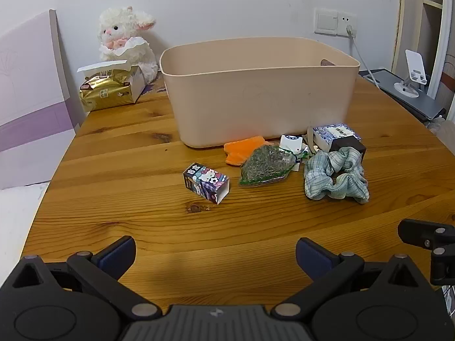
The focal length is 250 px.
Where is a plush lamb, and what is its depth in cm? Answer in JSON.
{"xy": [127, 39], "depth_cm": 49.3}
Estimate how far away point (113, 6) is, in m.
0.50
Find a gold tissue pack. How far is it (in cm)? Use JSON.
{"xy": [108, 89], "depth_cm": 46.3}
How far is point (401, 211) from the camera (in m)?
0.23
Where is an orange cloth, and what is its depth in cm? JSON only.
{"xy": [244, 148], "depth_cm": 30.2}
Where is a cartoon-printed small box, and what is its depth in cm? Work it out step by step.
Position in the image: (205, 182)
Endpoints: (184, 170), (227, 193)
Size in the image = √((227 − 184)² + (193 − 170)²) = 49 px
Physical size ≈ 5.5 cm
Distance = focal length × physical size / size in the image = 250 × 5.5 / 49 = 28.1 cm
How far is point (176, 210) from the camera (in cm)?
26.6
